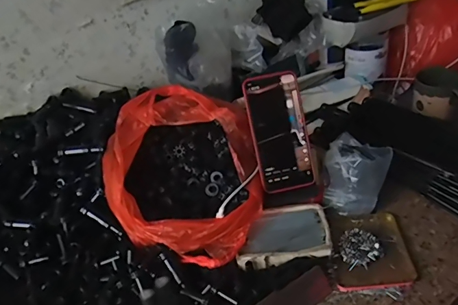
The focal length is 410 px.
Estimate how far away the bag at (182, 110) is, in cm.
59.1
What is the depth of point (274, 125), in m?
0.579
